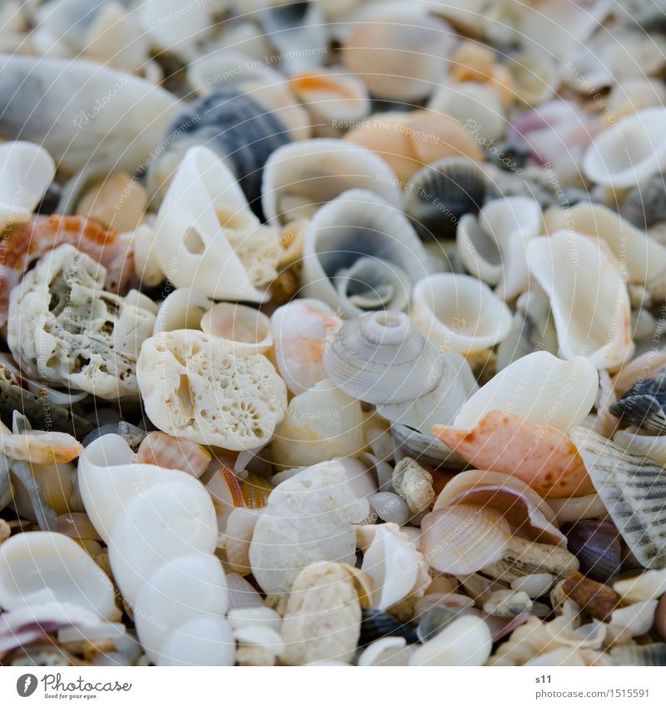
Operator: What's the distance from my viewpoint to the white seashell near column 206, row 230?
Robot: 0.142 meters
Operator: Set the gripper width for the white seashell near column 206, row 230: how wide is it?
Robot: 0.014 meters
Operator: how wide would u say the tan shell near column 321, row 616 is
Robot: 0.009 meters
Operator: What's the minimum gripper opening that fits around the spiral seashell near column 361, row 255?
Robot: 0.017 meters
Operator: The brown pebble near column 591, row 595 or the dark gray seashell near column 230, row 137, which one's closer?
Robot: the brown pebble
